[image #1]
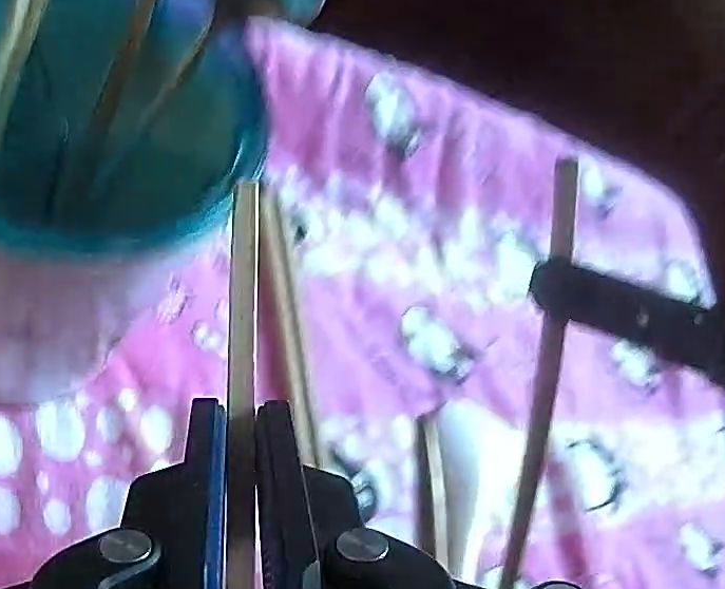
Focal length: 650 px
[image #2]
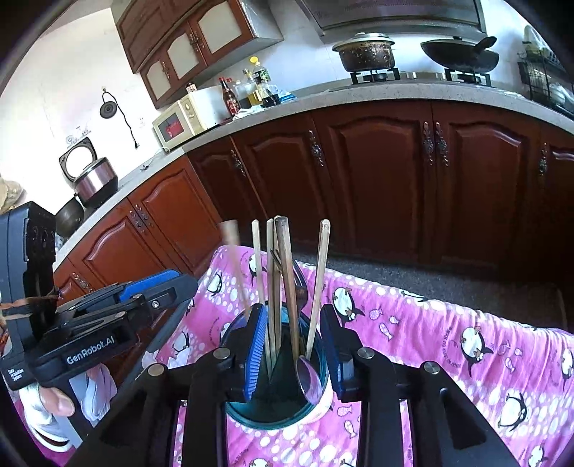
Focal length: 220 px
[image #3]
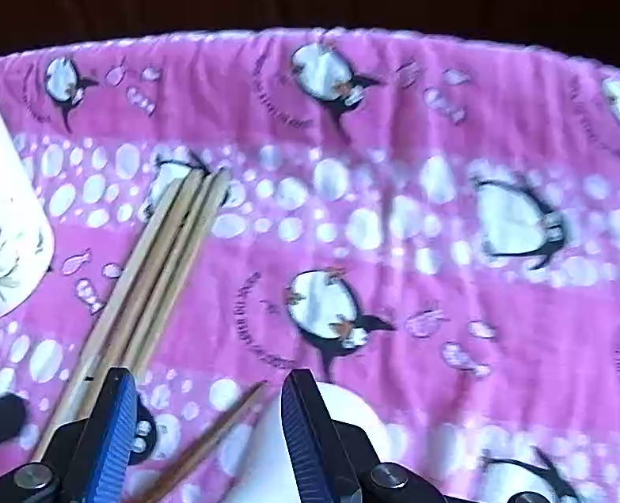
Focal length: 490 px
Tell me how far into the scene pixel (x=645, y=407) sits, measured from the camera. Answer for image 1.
~16.5 inches
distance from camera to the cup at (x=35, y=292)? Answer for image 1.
~5.5 inches
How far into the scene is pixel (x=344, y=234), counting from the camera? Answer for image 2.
~38.3 inches
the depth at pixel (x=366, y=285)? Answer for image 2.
~11.8 inches
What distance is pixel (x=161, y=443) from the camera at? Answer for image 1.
~9.1 inches
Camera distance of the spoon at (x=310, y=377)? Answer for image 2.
~5.9 inches
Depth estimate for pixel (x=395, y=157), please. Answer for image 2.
~24.1 inches
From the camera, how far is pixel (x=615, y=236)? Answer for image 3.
~9.0 inches
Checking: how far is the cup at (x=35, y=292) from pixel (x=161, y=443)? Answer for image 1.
~4.3 inches
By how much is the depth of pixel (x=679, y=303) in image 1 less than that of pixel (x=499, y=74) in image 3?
3.3 inches
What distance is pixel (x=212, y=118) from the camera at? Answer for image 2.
~44.4 inches
